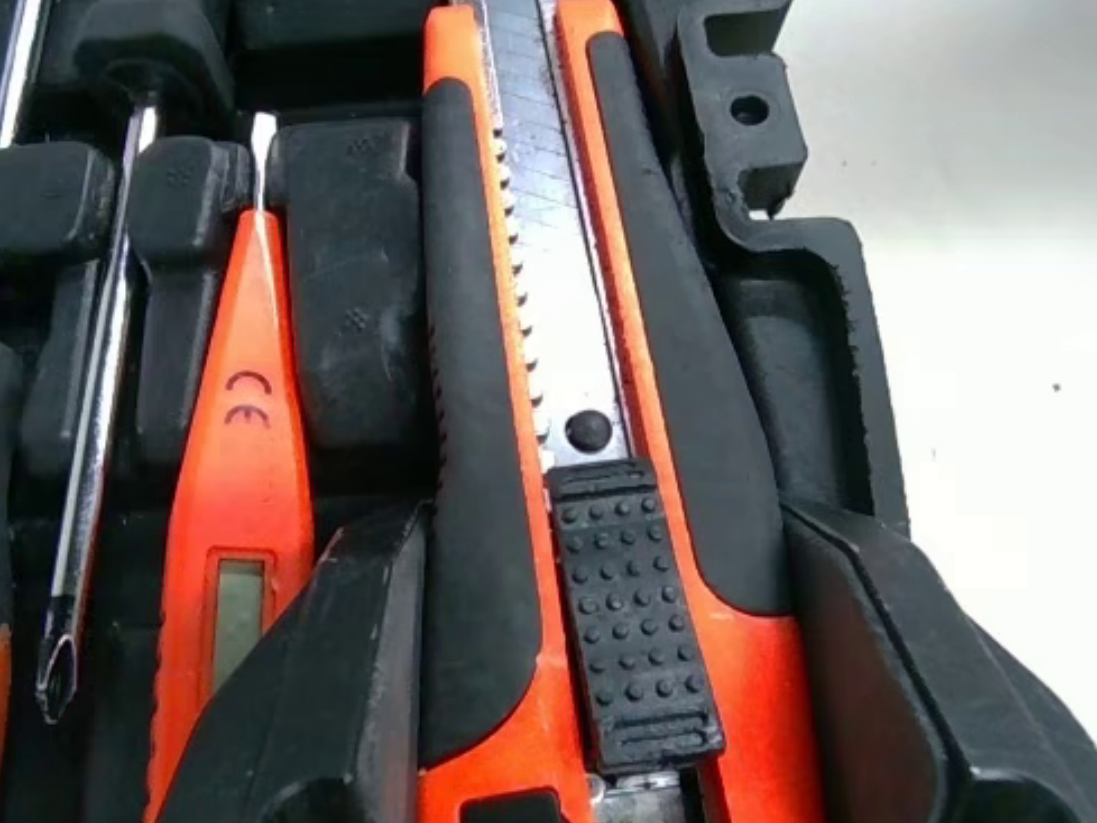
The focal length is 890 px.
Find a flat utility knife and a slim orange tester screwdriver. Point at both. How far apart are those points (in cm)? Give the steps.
Flat utility knife: at (593, 456), depth ≈ 10.4 cm
Slim orange tester screwdriver: at (236, 481), depth ≈ 10.5 cm
Difference in the image plane ≈ 4.2 cm
Depth difference = 10.5 − 10.4 = 0.1 cm
Total distance = √(difference in the image plane² + depth difference²) = √(4.2² + 0.1²) = 4.2 cm
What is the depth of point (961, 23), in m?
0.158
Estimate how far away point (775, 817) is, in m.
0.081
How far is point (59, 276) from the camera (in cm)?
12.3
